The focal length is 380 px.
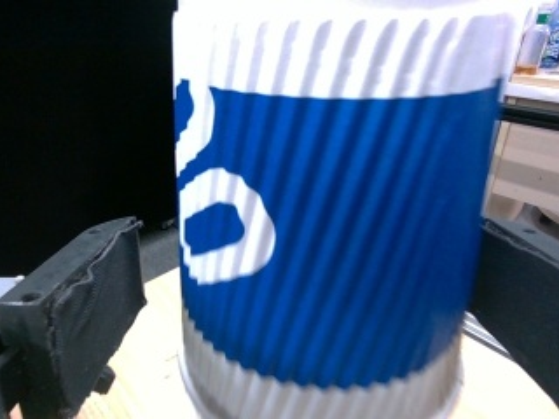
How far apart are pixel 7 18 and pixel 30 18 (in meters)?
0.050

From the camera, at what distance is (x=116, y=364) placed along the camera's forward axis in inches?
17.06

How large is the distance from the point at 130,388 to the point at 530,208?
2.017m

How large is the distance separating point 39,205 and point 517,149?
1.585 meters

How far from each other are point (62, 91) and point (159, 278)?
0.804 m

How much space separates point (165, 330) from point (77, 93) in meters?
0.912

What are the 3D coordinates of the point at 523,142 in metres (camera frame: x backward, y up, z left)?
(-1.295, 0.228, -0.826)

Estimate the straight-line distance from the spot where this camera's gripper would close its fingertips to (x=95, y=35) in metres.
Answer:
1.201

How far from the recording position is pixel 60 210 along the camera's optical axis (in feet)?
3.939

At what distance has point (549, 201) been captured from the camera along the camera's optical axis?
1295 millimetres

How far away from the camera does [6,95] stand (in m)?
0.996

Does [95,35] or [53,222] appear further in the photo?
[53,222]

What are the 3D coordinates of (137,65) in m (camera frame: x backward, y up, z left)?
(-1.163, 0.447, 0.441)

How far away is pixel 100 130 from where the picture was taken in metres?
1.177

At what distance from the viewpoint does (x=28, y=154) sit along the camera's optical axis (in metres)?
1.085

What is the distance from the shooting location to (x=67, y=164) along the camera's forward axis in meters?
1.160

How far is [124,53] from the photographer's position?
112.8 cm

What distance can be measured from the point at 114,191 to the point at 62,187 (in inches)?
6.33

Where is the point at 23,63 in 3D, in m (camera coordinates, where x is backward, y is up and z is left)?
(-0.990, 0.389, 0.682)

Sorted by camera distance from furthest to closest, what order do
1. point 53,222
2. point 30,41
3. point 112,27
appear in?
point 53,222, point 112,27, point 30,41

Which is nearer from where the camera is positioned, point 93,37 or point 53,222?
point 93,37

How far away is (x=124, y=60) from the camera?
1.136 meters

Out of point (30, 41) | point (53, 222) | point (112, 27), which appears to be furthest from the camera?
point (53, 222)

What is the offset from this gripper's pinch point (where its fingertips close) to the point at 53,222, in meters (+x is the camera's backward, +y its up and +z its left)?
(-1.090, -0.036, 0.735)
